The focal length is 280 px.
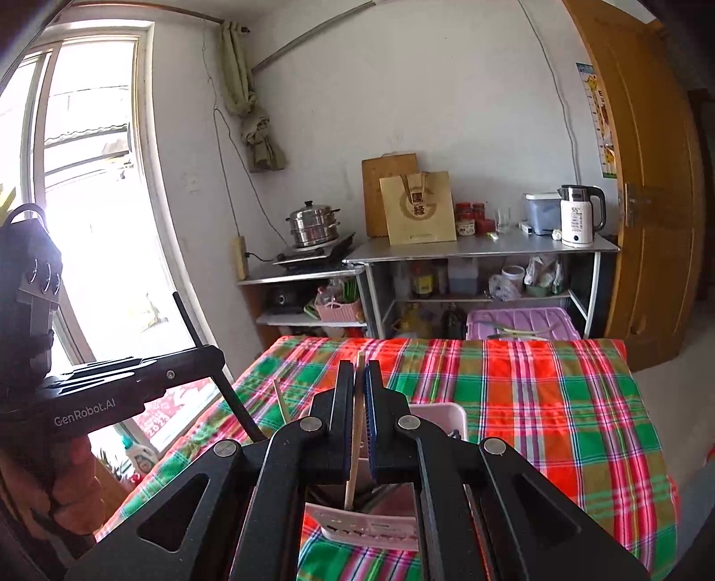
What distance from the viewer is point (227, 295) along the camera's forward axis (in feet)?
4.454

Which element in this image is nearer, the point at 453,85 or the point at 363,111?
the point at 453,85

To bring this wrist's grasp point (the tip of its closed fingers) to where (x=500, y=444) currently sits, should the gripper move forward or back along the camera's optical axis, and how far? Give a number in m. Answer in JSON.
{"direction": "back", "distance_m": 0.065}

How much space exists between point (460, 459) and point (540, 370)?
0.429m

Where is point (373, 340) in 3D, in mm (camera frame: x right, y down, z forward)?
(40, 89, 598)

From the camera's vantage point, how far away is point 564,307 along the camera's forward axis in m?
1.168

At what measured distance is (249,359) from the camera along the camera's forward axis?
4.956 feet

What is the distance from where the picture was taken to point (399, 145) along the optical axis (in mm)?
1296

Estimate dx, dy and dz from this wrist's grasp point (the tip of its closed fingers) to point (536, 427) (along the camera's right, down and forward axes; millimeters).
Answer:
(247, 138, 157)

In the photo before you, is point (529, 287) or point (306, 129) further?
point (306, 129)

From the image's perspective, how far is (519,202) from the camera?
118.1 centimetres

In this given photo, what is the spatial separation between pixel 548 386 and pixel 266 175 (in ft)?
5.783

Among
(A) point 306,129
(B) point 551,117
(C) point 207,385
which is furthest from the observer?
(C) point 207,385

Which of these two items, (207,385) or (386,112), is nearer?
(386,112)

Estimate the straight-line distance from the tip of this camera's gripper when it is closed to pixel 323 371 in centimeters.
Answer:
41.1

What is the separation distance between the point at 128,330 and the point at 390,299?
130.28 inches

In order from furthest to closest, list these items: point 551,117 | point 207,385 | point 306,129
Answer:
point 207,385
point 306,129
point 551,117

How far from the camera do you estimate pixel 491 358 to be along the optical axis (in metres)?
0.441

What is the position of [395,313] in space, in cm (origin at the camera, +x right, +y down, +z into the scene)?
(22.2, 7.2, 152.4)

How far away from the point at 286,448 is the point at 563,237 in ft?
3.936

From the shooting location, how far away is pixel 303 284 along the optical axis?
149.1cm

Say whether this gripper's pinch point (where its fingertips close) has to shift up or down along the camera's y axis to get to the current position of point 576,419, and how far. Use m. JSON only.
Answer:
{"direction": "down", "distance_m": 0.132}

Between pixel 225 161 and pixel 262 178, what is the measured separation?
30.9 centimetres

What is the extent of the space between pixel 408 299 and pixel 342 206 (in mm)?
658

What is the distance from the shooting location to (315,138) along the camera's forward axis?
4.668ft

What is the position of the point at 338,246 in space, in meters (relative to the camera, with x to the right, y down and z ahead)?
(-0.083, -0.255, 1.304)

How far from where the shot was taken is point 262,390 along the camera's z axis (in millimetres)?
497
